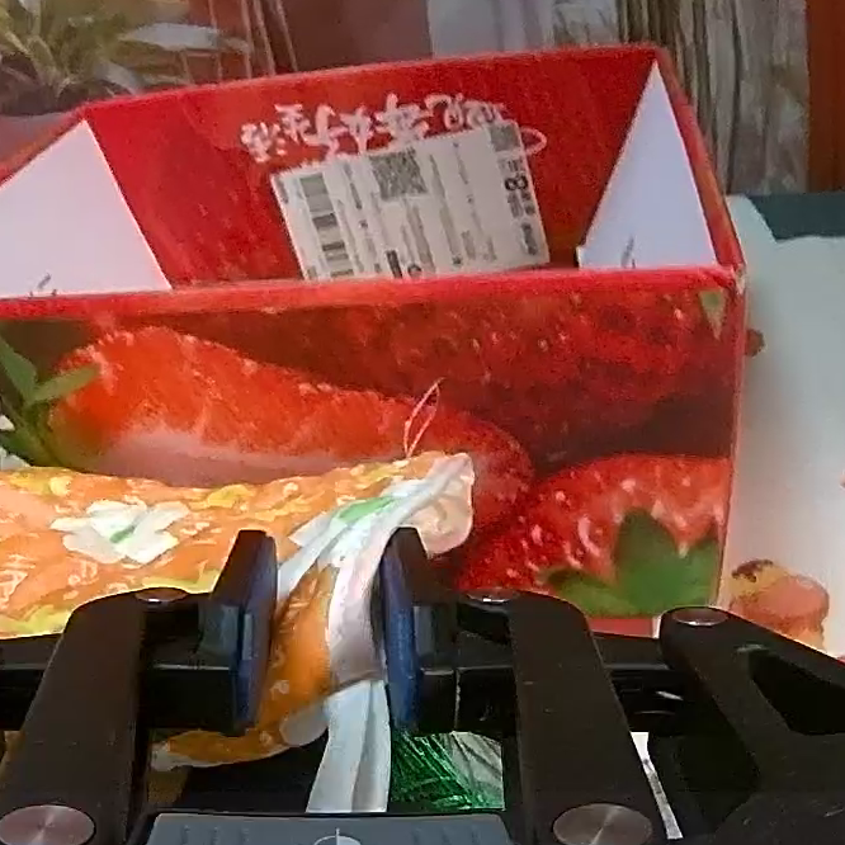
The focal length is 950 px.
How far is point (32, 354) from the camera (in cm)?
29.2
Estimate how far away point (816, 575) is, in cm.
28.8
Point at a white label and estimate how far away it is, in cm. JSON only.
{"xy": [444, 201], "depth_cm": 46.9}
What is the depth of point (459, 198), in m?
0.466
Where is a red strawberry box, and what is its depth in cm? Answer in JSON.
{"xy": [296, 349], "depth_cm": 26.6}
